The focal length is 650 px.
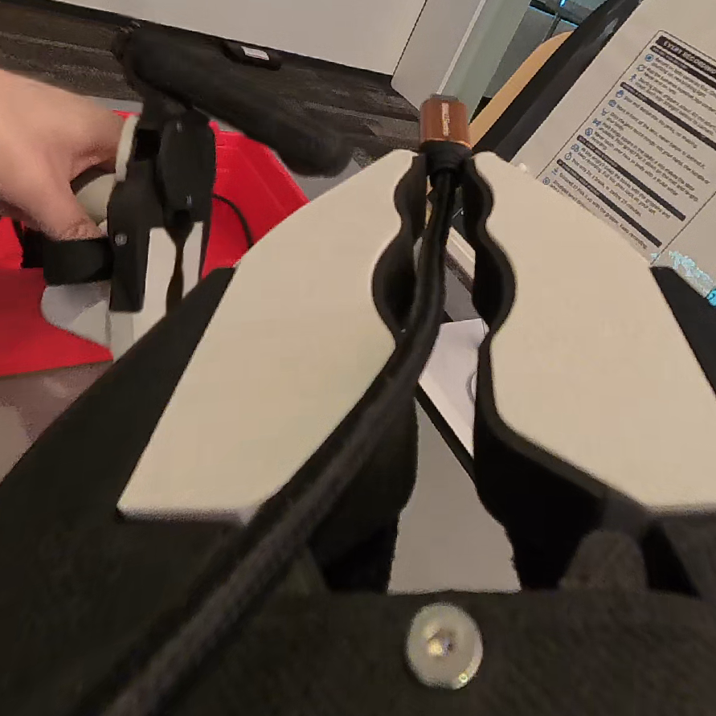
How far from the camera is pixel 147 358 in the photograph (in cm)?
8.8

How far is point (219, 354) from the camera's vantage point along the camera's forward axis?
0.087 metres

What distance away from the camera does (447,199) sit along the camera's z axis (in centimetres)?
12.6

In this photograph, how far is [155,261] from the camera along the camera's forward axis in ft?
1.086

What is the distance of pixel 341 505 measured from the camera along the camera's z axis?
0.249 feet

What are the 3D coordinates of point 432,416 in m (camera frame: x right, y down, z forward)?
(0.072, 0.047, 0.608)

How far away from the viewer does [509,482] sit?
7.6cm

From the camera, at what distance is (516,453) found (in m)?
0.073

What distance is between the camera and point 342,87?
10.942 ft

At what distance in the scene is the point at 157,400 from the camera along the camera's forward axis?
0.272 feet
